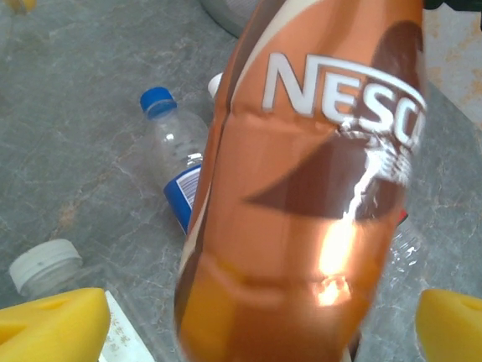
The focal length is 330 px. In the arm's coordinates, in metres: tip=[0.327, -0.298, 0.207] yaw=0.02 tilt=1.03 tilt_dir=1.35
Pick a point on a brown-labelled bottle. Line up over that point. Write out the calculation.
Brown-labelled bottle: pixel (320, 118)
Going straight down, the gripper lands at: (261, 304)
Gap right in the picture: about -0.005 m (as if seen from straight overhead; perspective puts the point's pixel right of the landing spot)
Gap up in the picture: about 0.027 m
Picture right, in the arm's axes = (cos(yaw), sin(yaw)) = (cos(0.02), sin(0.02)) = (1.000, 0.020)
Picture up, in the arm's axes = (-sin(yaw), cos(yaw)) = (-0.020, 1.000)
Move = gap right * picture right + gap up * picture up = -0.005 * (1.000, 0.020) + 0.027 * (-0.020, 1.000) = (-0.006, 0.027) m
New position = tip + move = (0.327, -0.298) + (-0.006, 0.027) = (0.321, -0.271) m
Distance to move = sqrt((-0.006)^2 + 0.027^2) = 0.028 m
Lined up before moving (within 0.02 m)? 0.028 >= 0.02, so no
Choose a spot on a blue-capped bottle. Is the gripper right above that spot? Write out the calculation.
Blue-capped bottle: pixel (176, 134)
Going straight down, the gripper lands at: (261, 304)
Gap right in the picture: about -0.024 m
Gap up in the picture: about 0.164 m
Picture right, in the arm's axes = (cos(yaw), sin(yaw)) = (cos(0.02), sin(0.02)) = (1.000, 0.020)
Picture up, in the arm's axes = (-sin(yaw), cos(yaw)) = (-0.020, 1.000)
Move = gap right * picture right + gap up * picture up = -0.024 * (1.000, 0.020) + 0.164 * (-0.020, 1.000) = (-0.027, 0.164) m
New position = tip + move = (0.327, -0.298) + (-0.027, 0.164) = (0.300, -0.134) m
Distance to move = sqrt((-0.027)^2 + 0.164^2) = 0.166 m
Lined up (within 0.02 m)? 0.166 >= 0.02, so no
